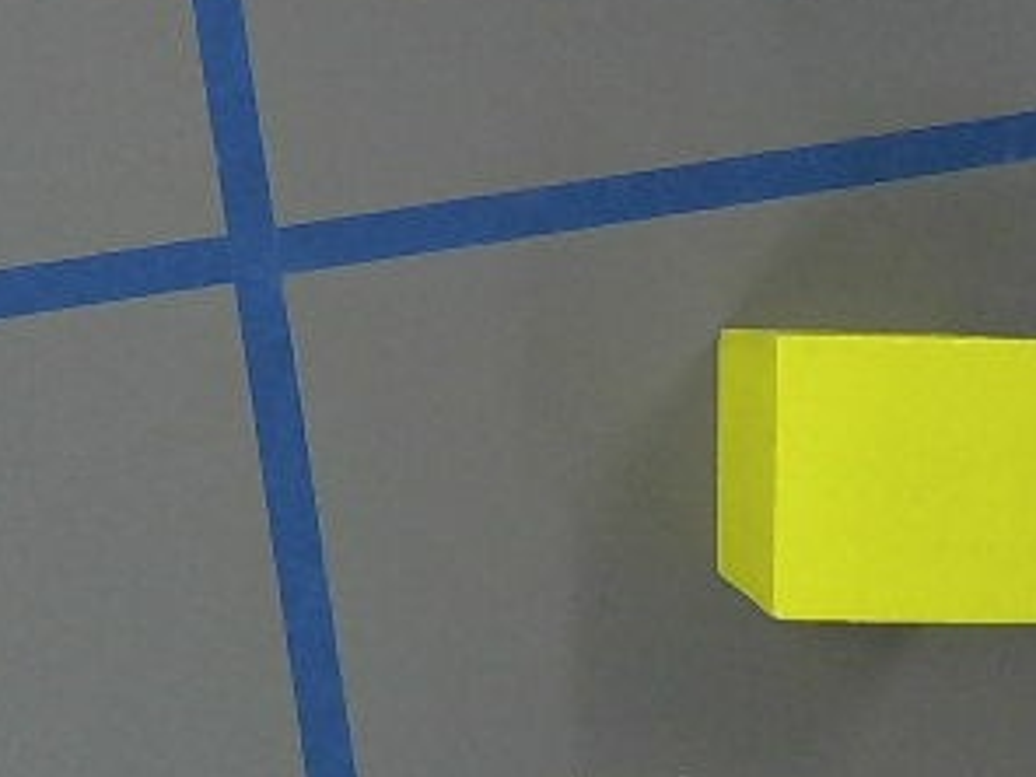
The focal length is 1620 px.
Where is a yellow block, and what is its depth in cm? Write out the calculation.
Location: (883, 460)
Opposite edges: (883, 337), (883, 621)
Span in pixels = 621 − 337 = 284 px
Physical span ≈ 5.0 cm
Depth = focal length × physical span ÷ span in pixels = 1620 × 5.0 ÷ 284 = 28.5 cm
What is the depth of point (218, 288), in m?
0.334
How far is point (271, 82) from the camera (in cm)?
33.6
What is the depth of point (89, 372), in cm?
33.2
